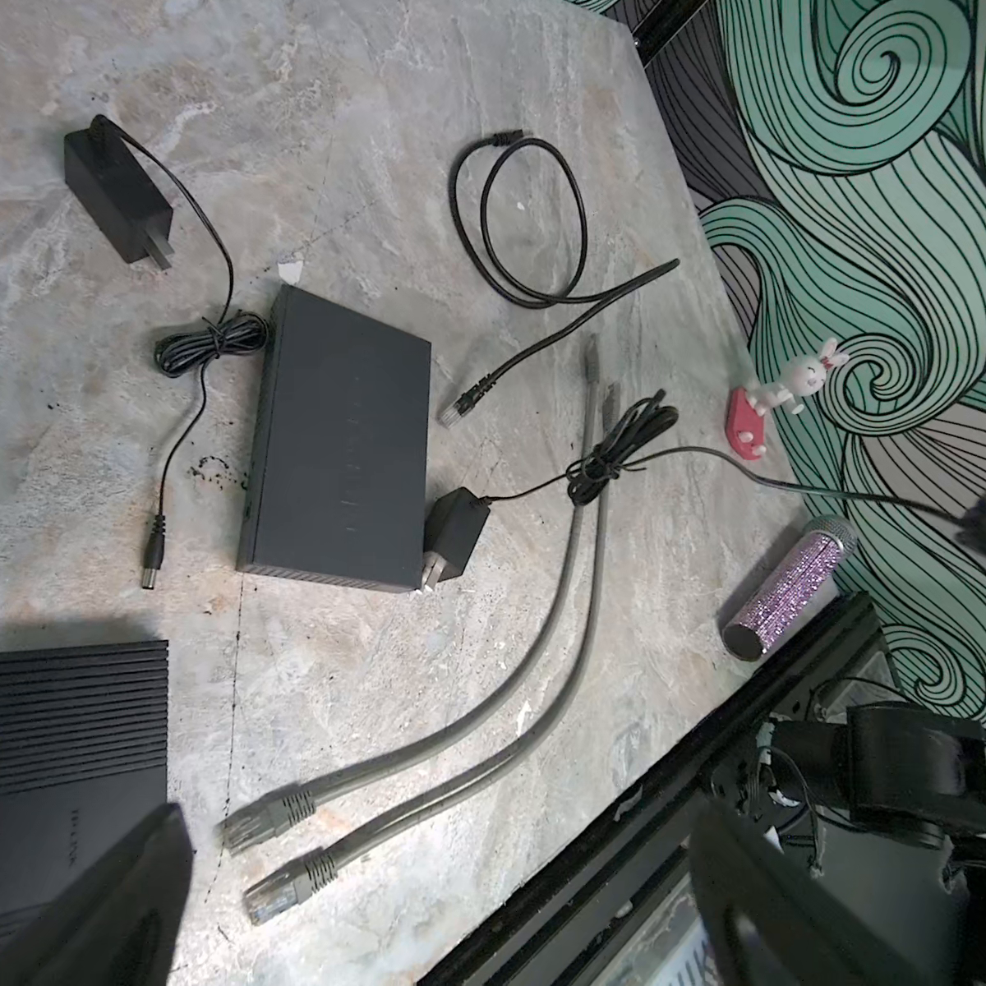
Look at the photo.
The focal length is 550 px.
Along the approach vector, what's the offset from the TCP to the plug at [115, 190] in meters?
0.258 m.
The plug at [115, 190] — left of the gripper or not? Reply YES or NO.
YES.
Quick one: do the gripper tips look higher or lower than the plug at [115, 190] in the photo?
Lower.
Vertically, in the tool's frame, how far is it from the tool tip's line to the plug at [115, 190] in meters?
0.097 m up.
